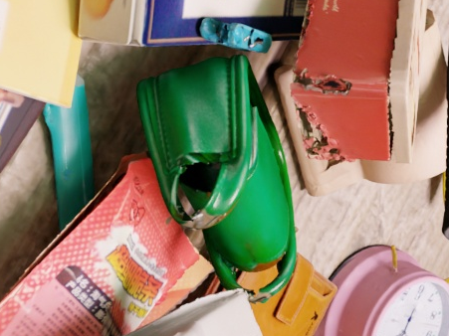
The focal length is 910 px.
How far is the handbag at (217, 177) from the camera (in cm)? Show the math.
Endpoints: (188, 65), (263, 302)
Real size ≈ 14.7 cm
Size in the image = sqrt((263 - 188)^2 + (302 - 65)^2) = 249 px
Depth = focal length * real size / size in the image = 910 * 14.7 / 249 = 53.7 cm
